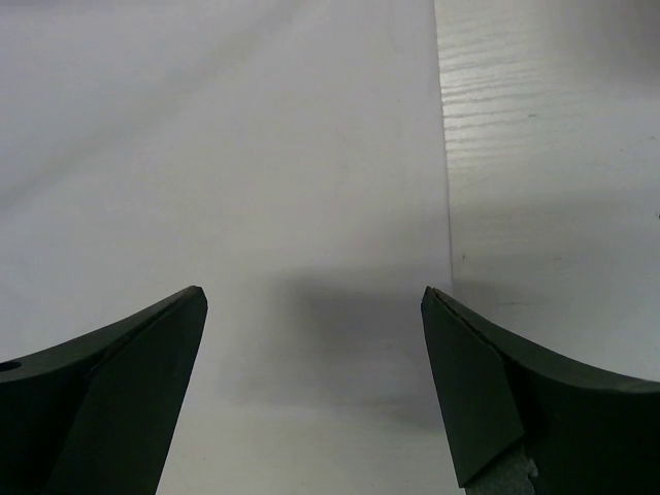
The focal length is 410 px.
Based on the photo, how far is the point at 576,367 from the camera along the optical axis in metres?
0.079

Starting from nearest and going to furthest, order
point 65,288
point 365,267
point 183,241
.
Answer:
point 365,267, point 183,241, point 65,288

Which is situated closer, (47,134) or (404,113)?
(404,113)

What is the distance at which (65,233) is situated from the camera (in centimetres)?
23.8

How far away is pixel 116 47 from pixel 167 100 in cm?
3.9

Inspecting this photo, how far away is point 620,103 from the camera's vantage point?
0.164 meters

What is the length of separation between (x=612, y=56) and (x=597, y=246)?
0.258 feet

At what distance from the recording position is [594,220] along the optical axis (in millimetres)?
175

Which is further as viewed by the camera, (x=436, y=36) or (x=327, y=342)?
(x=327, y=342)

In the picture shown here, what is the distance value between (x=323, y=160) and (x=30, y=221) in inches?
7.35

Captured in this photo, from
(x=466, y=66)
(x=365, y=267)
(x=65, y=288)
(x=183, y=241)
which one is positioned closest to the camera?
(x=466, y=66)

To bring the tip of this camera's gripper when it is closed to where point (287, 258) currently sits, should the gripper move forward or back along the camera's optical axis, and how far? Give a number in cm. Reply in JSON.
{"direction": "forward", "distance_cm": 6.0}

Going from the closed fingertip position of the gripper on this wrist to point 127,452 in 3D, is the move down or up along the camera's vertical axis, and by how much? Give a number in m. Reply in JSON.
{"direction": "down", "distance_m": 0.030}

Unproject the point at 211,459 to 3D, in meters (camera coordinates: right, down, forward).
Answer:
(-0.073, 0.126, 0.246)

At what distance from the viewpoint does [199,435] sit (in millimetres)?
245

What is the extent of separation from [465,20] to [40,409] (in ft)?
0.639

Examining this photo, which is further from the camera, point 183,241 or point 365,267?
point 183,241

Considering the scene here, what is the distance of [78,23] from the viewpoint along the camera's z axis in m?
0.211

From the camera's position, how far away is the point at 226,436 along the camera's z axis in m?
0.240

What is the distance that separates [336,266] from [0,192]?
212mm

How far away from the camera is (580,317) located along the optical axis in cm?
18.3

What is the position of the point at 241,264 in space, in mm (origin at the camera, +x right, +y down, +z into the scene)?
(-47, 6, 216)

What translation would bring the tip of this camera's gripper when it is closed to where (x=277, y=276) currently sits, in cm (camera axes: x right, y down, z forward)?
(-2.1, -0.4, 6.3)

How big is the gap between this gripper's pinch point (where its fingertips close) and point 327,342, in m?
0.071

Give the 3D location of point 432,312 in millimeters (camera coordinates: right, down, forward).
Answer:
(35, 20, 139)

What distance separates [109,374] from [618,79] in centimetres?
20.6

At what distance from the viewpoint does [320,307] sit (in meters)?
0.211
